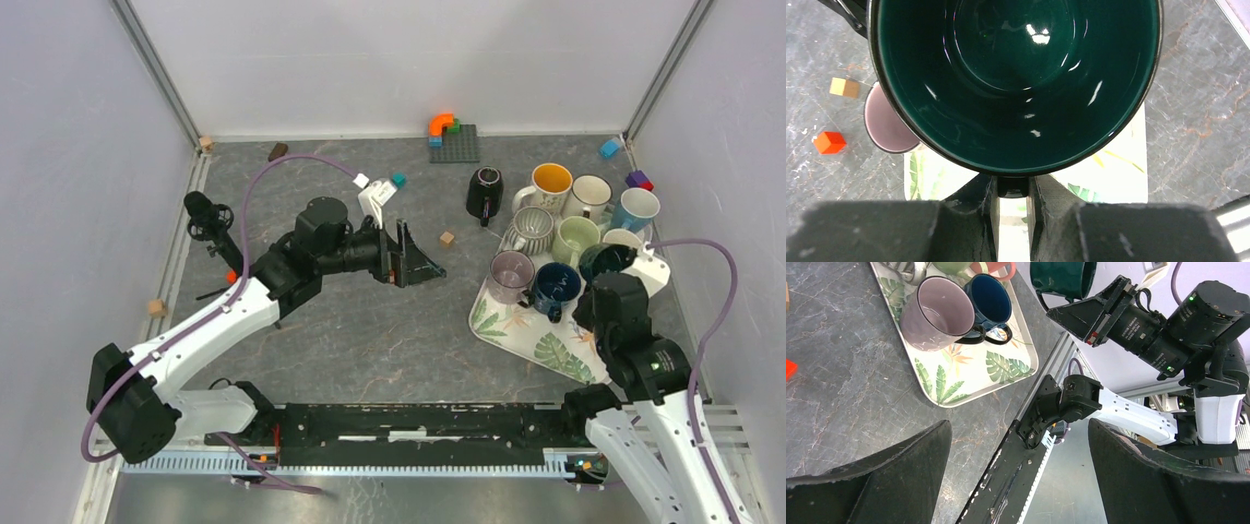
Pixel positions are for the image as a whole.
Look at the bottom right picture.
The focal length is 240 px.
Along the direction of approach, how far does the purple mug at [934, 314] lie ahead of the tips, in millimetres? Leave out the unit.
279
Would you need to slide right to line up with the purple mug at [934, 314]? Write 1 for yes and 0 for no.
0
